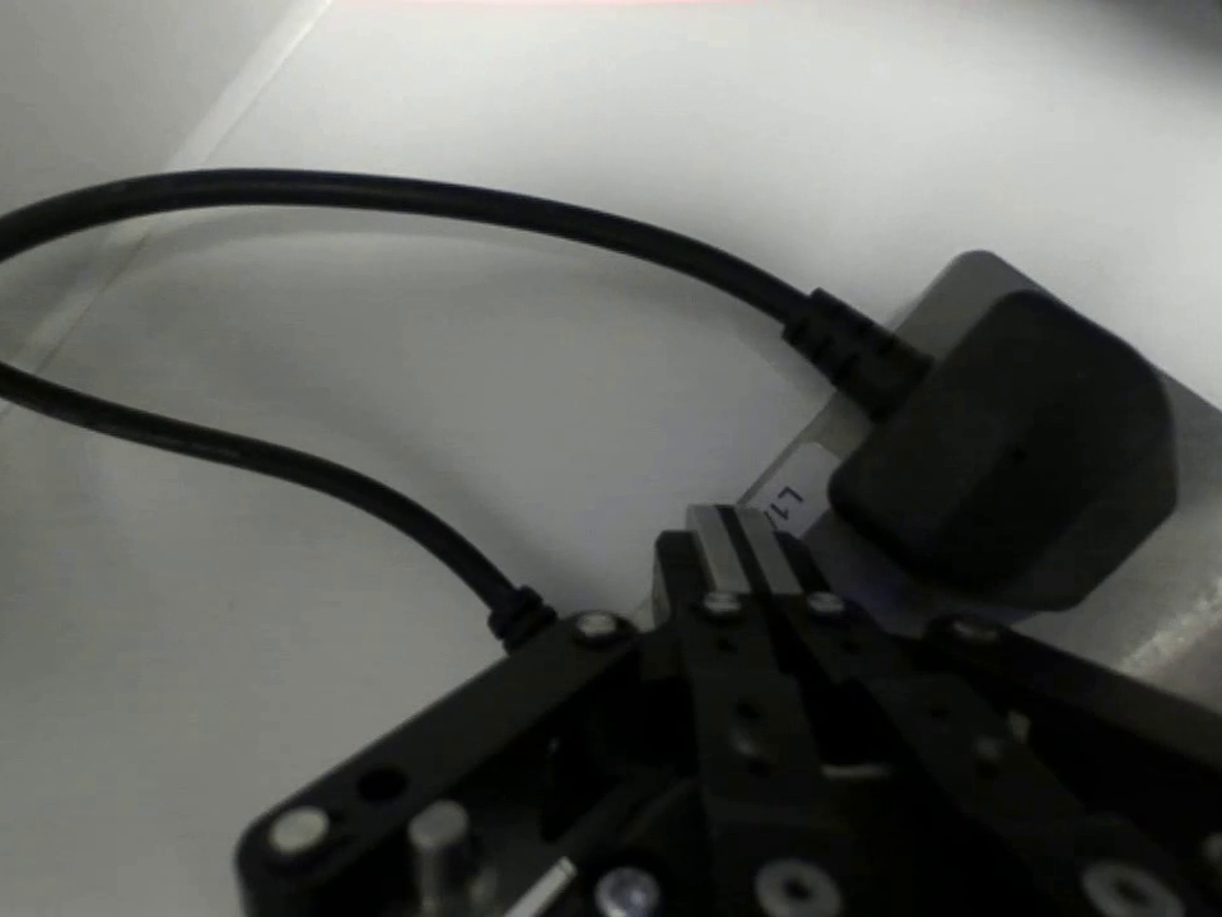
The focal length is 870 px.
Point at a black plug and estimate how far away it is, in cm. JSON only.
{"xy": [1003, 460], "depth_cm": 13.9}
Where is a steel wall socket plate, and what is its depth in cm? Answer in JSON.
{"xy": [1216, 508], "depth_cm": 15.0}
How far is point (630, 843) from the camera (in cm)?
7.9
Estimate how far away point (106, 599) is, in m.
0.221
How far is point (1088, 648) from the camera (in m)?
0.153
